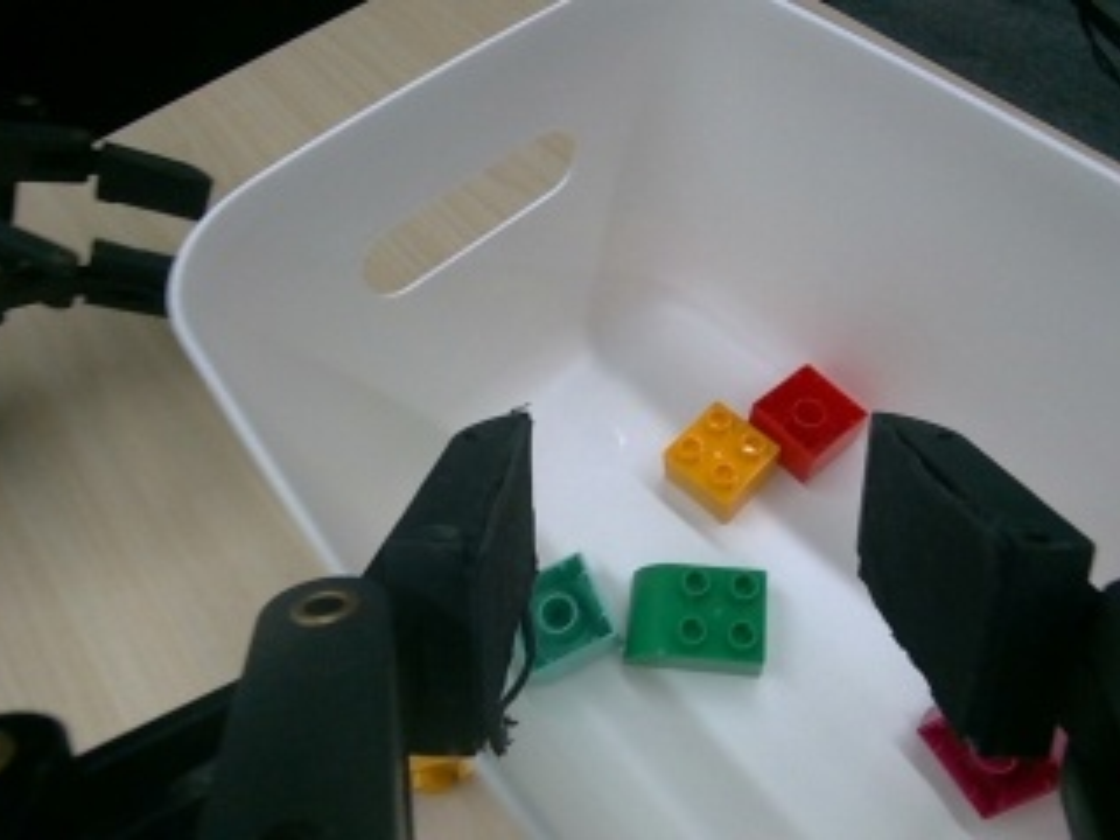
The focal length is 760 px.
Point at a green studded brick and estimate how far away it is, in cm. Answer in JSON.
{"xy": [698, 621], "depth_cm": 25.2}
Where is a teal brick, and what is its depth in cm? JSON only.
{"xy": [568, 614], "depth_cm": 25.7}
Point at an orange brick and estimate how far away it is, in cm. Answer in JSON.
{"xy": [722, 460], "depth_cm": 28.1}
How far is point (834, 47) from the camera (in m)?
0.21
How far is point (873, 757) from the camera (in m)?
0.25
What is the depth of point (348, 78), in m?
0.44
